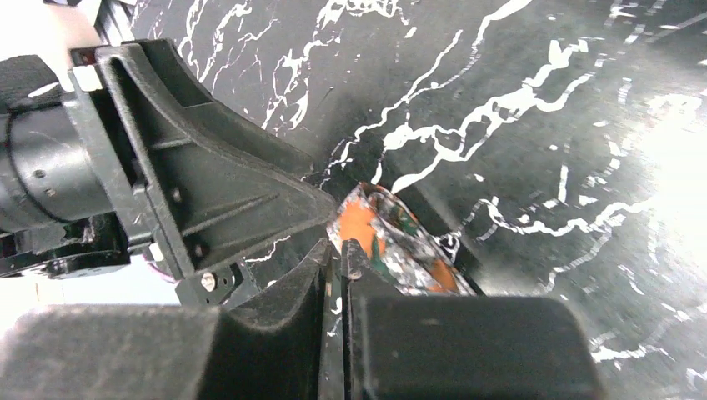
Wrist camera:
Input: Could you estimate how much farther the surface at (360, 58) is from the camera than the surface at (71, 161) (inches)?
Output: 3.3
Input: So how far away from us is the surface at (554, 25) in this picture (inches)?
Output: 6.9
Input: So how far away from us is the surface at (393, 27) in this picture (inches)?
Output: 8.9
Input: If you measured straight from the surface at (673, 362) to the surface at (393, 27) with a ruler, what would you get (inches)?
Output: 8.9
